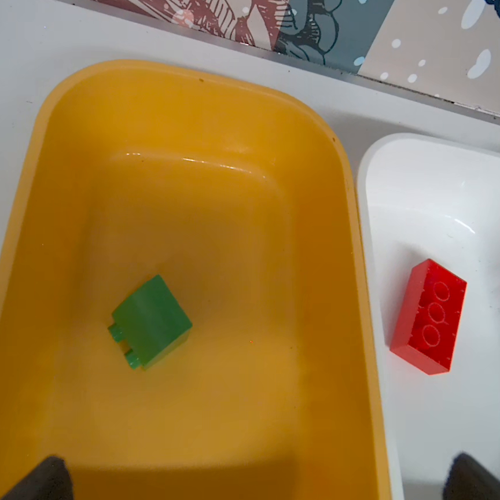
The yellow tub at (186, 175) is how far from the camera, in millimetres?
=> 263 millimetres
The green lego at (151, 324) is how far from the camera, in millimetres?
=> 196 millimetres
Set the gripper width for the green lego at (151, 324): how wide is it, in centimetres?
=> 3.7 centimetres
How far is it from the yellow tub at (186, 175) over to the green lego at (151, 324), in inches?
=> 4.2 inches
